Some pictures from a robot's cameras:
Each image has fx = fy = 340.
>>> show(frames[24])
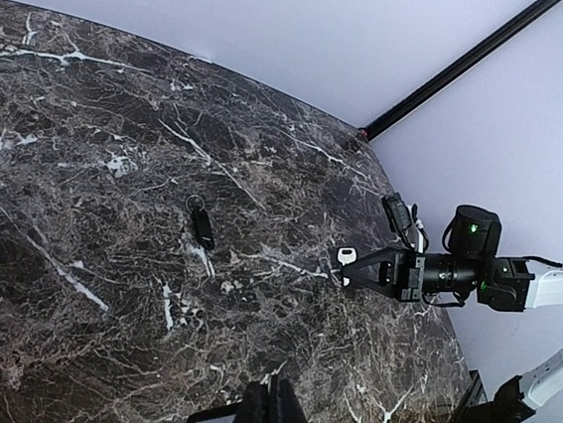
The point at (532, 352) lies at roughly 24.4 inches from the camera.
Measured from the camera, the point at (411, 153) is 35.3 inches away.
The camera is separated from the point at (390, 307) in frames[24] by 20.9 inches.
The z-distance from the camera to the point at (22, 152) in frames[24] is 9.0 inches.
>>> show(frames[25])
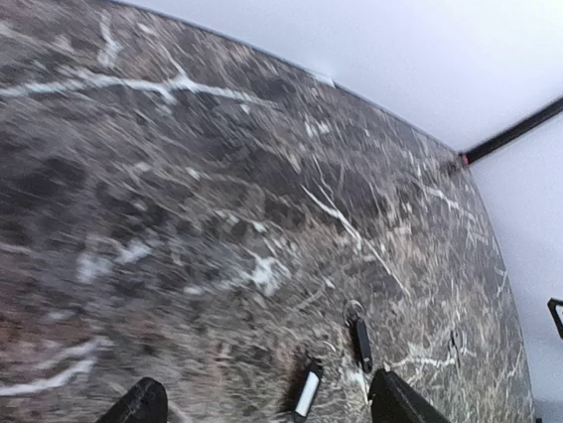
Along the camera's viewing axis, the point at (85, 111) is 7.4 inches out.
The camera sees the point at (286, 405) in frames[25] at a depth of 7.8 inches.
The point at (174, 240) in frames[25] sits 7.7 inches from the camera.
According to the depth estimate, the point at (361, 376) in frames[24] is 15.5 inches from the camera.
